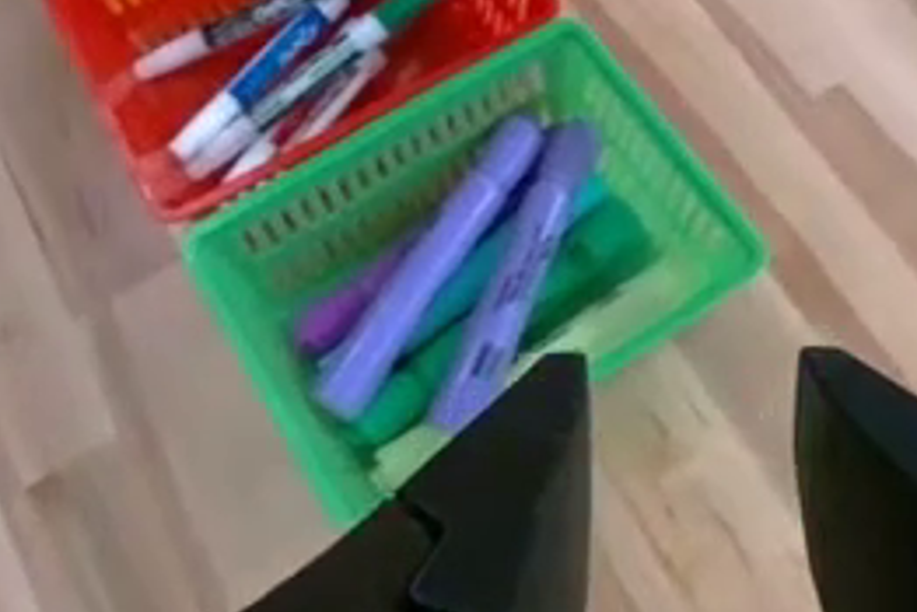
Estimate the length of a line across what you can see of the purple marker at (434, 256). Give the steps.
Real size ≈ 11.7 cm
Endpoints: (330, 411), (527, 121)
Size in pixels = √((527 − 330)² + (411 − 121)²) = 351 px
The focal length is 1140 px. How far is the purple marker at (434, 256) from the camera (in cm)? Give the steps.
Distance from the camera = focal length × real size ÷ size in pixels = 1140 × 11.7 ÷ 351 = 38.0 cm
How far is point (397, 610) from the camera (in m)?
0.060
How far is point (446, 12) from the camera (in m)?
0.449
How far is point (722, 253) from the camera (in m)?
0.365
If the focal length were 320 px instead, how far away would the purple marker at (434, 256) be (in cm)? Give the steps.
Distance from the camera = focal length × real size ÷ size in pixels = 320 × 11.7 ÷ 351 = 10.7 cm
